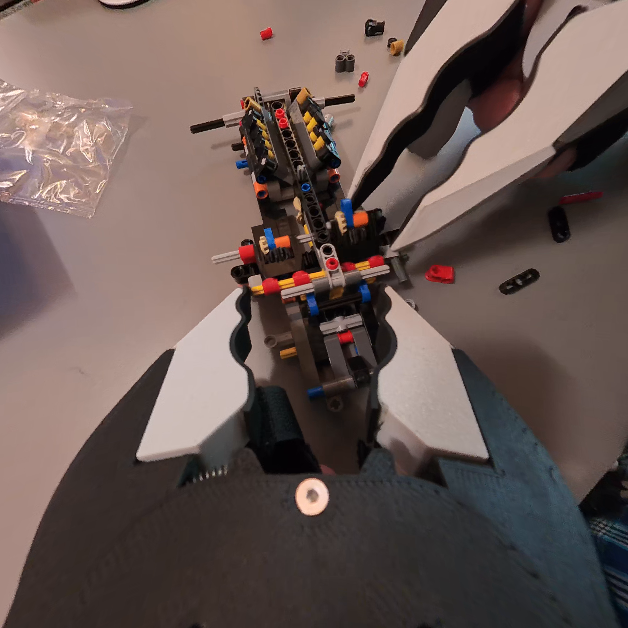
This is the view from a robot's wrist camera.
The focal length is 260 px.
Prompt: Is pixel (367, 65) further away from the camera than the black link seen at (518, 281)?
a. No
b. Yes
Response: b

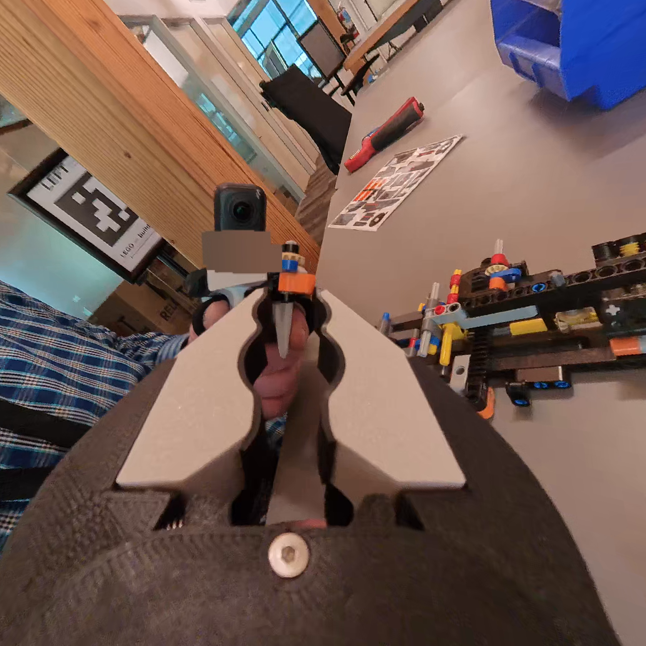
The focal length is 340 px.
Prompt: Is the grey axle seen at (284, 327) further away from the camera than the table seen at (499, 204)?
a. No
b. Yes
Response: a

